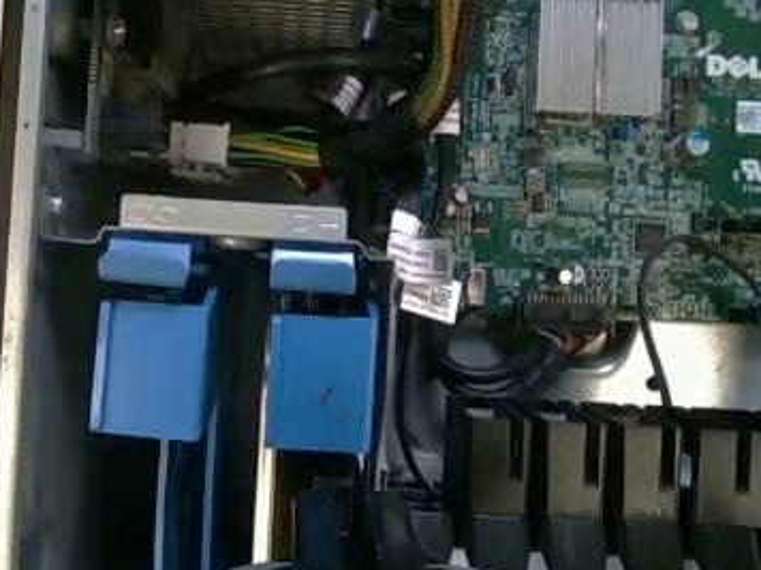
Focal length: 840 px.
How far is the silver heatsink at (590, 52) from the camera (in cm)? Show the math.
Real size ~ 4.3 cm
Endpoints: (535, 52), (661, 52)
Size in pixels = 661 - 535 = 126 px
Distance from the camera = focal length * real size / size in pixels = 840 * 4.3 / 126 = 28.7 cm
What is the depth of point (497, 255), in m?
0.296
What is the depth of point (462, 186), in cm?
29.6
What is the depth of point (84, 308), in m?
0.174
